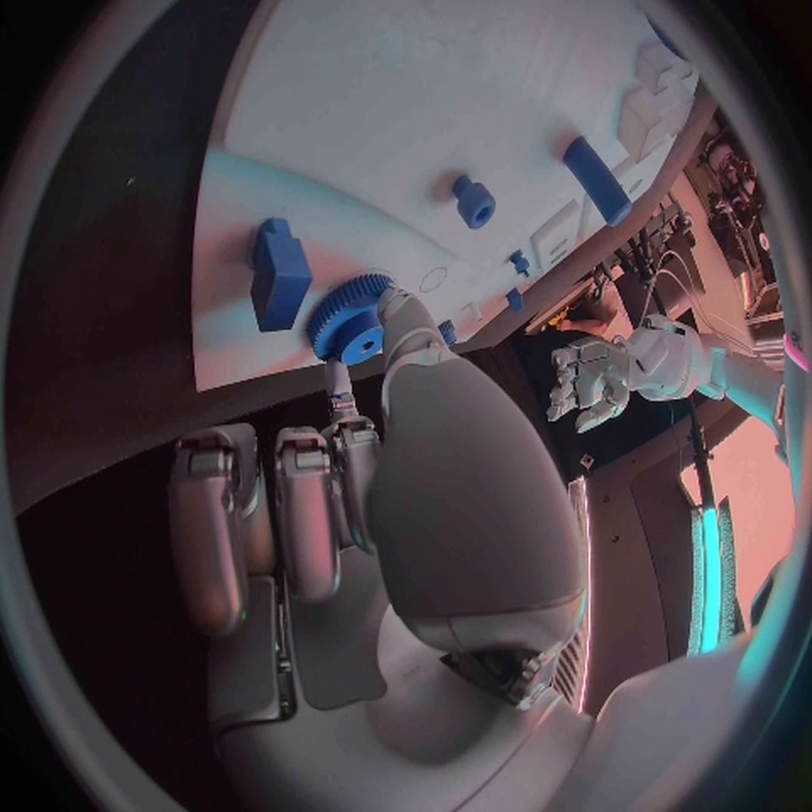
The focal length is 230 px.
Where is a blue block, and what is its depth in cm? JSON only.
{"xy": [283, 274], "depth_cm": 5.5}
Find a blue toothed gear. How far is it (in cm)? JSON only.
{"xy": [345, 325], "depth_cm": 12.9}
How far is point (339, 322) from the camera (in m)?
0.123
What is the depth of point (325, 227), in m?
0.076
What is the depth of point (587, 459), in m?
1.897
